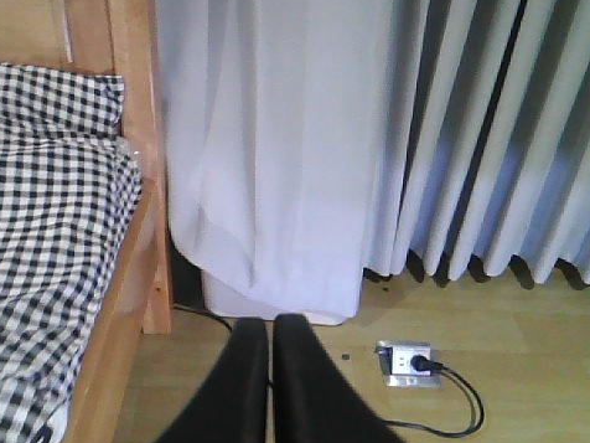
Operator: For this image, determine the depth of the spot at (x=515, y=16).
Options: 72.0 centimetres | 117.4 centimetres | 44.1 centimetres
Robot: 117.4 centimetres
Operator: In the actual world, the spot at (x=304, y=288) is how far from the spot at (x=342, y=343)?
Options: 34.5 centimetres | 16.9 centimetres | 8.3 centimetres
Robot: 16.9 centimetres
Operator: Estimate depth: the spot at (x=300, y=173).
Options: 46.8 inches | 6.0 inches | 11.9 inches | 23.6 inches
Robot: 46.8 inches
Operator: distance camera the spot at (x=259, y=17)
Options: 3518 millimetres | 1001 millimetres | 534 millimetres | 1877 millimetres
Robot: 1001 millimetres
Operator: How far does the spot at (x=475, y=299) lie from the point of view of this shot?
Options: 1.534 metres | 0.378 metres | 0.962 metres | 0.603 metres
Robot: 1.534 metres
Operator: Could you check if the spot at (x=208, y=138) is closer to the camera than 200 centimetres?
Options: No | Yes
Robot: Yes
